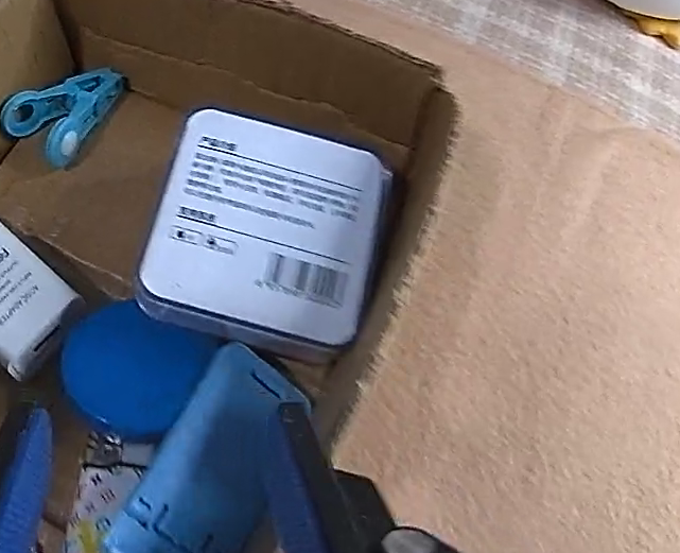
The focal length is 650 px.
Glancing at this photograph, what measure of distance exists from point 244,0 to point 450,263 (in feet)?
0.399

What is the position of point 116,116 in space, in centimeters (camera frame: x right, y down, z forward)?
(-9.1, -6.7, 25.4)

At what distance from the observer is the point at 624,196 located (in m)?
0.273

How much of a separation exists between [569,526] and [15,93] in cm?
26.8

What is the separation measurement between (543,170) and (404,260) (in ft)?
0.405

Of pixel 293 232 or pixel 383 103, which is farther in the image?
pixel 383 103

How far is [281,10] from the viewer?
20.8 cm

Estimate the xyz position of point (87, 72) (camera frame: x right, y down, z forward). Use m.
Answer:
(-0.109, -0.091, 0.264)

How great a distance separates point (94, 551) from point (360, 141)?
6.62 inches

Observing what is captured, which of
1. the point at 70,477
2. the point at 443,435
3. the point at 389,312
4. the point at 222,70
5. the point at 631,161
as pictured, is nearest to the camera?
the point at 389,312

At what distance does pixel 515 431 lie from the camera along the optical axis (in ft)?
0.732

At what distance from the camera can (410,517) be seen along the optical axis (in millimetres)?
206

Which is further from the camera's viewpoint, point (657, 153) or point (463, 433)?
point (657, 153)

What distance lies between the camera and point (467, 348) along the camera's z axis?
23.4 cm

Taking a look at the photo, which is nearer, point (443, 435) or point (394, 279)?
point (394, 279)

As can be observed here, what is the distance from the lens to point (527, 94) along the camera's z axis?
0.291 m

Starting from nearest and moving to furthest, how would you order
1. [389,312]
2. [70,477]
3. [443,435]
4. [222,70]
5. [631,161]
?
[389,312]
[70,477]
[443,435]
[222,70]
[631,161]

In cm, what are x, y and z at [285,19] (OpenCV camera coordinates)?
(-1.5, -8.6, 21.0)

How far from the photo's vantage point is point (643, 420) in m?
0.230

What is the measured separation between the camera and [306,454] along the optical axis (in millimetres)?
102

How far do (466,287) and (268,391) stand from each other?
0.287ft

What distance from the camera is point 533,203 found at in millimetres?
265

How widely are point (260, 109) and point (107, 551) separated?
0.558 feet
